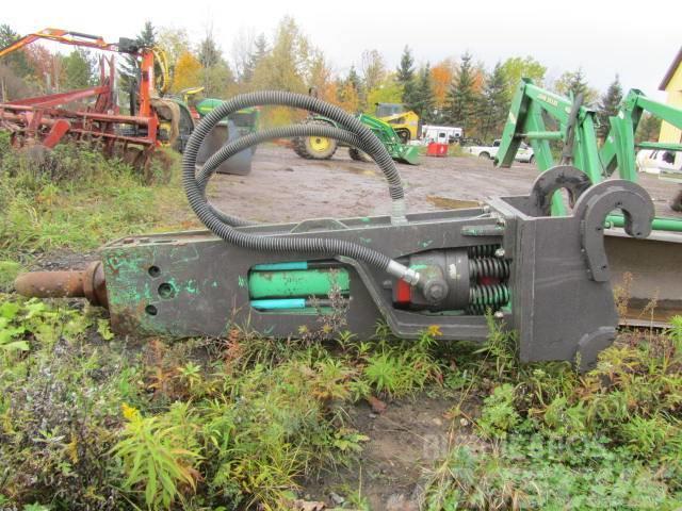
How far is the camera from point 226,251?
275 centimetres

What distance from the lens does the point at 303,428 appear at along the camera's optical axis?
7.37 feet

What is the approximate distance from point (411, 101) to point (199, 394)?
50993 millimetres

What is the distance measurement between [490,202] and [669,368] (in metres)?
1.23

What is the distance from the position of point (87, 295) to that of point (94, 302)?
0.06 m

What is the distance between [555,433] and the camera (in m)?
2.36

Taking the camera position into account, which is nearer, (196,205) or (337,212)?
(196,205)

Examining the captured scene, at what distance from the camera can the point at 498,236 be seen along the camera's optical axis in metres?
2.71

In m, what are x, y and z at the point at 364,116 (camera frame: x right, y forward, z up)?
(0.76, 17.12, 4.40)

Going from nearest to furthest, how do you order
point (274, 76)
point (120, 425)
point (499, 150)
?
point (120, 425)
point (499, 150)
point (274, 76)

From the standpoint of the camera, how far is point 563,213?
12.7 feet

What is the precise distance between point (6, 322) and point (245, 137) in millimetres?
1680

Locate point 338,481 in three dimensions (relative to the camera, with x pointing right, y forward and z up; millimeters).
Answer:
(-10, 2127, -890)

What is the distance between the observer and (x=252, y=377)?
2.54 meters

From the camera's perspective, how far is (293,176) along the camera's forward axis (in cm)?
1222

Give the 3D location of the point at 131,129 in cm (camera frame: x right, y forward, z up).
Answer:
(-383, 990, 231)

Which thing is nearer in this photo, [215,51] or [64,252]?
[64,252]

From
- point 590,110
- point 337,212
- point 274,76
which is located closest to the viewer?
point 590,110

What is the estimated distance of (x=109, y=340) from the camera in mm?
2951

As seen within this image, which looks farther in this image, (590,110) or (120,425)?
(590,110)

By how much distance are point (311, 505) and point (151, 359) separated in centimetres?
117

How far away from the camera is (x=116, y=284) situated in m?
2.80

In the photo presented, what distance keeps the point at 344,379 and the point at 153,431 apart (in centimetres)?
95
